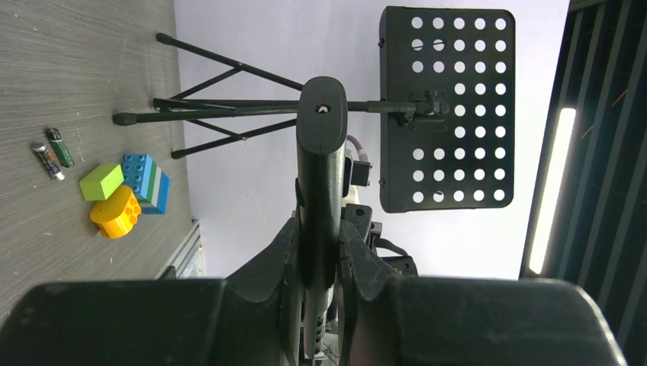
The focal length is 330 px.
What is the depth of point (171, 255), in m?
0.662
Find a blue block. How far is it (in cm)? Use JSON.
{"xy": [138, 162], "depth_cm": 47.5}
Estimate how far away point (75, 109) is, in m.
0.370
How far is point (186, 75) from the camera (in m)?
0.742
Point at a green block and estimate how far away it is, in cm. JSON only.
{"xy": [100, 183], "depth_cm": 37.8}
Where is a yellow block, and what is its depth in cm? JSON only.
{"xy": [115, 213], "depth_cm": 39.6}
